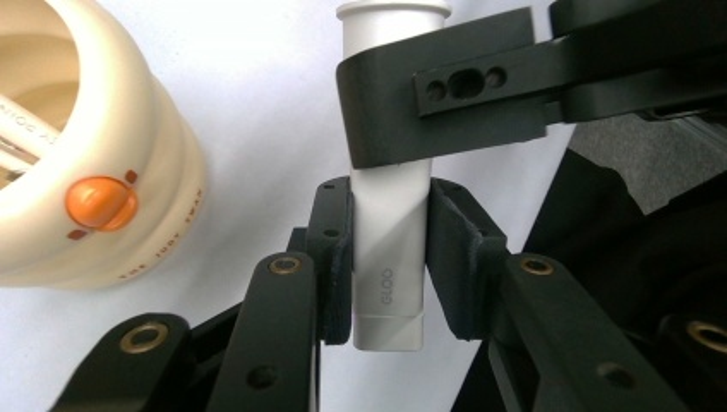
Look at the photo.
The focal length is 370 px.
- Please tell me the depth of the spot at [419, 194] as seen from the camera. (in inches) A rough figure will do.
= 4
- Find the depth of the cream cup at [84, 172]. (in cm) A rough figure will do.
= 11
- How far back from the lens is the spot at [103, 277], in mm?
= 159
